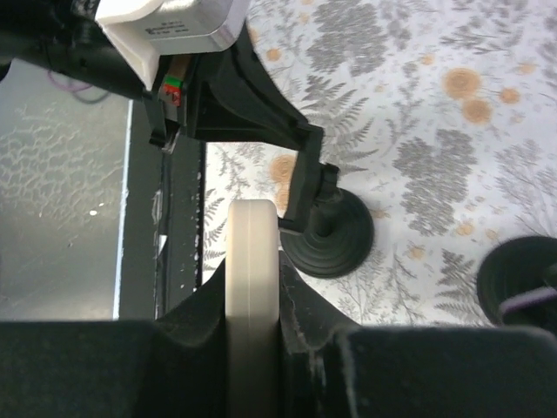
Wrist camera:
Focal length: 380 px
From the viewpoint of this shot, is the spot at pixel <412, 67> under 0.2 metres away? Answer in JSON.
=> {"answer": false}
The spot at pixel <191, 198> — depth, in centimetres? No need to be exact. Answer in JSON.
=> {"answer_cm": 52}
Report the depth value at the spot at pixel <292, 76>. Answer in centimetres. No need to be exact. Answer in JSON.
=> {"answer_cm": 53}
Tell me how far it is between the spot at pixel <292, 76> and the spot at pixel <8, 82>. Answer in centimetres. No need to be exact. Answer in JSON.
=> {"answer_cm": 54}
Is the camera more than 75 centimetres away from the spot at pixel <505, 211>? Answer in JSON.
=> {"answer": false}
